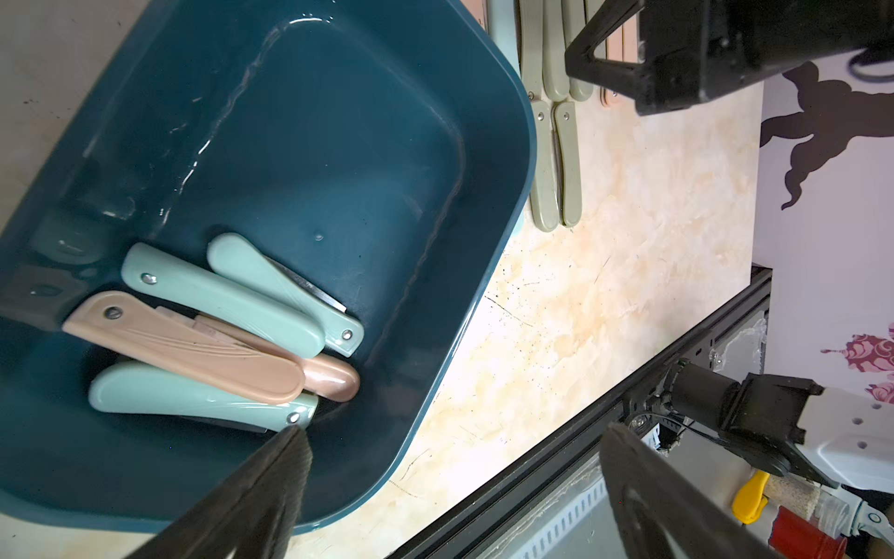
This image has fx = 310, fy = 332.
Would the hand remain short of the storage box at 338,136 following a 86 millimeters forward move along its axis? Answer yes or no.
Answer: Yes.
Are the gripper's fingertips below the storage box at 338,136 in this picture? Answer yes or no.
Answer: Yes.
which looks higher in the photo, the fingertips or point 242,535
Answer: The fingertips are higher in the photo.
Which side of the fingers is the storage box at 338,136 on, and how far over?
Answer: Should be 0.065 meters to the left.
